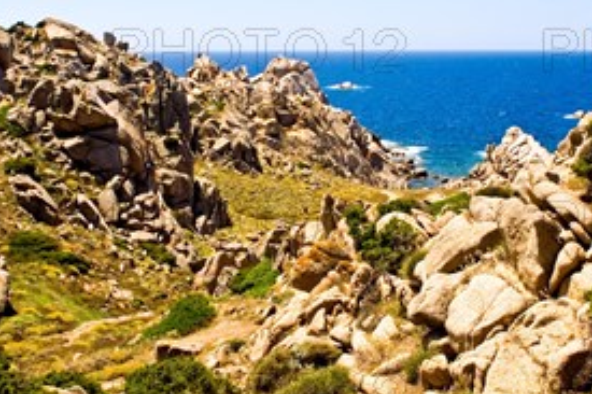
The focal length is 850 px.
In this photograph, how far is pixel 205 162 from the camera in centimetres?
7299

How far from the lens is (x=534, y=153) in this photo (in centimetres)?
7083

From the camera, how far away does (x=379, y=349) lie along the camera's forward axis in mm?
21271

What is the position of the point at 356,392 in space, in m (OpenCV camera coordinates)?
(1.34, 4.29, 19.20)

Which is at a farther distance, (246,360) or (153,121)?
(153,121)

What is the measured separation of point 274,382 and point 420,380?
447cm

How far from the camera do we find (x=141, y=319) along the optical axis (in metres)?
35.4

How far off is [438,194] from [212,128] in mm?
29828

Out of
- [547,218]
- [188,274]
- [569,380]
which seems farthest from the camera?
[188,274]

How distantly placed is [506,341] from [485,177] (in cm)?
5828

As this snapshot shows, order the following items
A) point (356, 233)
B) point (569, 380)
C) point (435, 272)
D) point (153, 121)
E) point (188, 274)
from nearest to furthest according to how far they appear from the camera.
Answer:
point (569, 380), point (435, 272), point (356, 233), point (188, 274), point (153, 121)

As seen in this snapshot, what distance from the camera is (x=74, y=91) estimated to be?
55.1 metres

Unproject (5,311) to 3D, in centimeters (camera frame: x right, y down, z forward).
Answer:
(-1152, 446, 3466)

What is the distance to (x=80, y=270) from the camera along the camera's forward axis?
41457 mm

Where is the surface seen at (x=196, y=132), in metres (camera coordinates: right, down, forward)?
(-8.92, -5.88, 76.50)

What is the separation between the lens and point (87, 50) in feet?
234

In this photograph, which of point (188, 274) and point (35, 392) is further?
point (188, 274)

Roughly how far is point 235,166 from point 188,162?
12495 millimetres

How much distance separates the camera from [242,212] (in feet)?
210

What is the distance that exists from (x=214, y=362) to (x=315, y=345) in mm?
4905

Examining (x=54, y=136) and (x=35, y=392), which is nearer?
(x=35, y=392)

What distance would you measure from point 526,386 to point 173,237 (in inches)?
1465

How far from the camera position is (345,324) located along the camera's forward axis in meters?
24.1
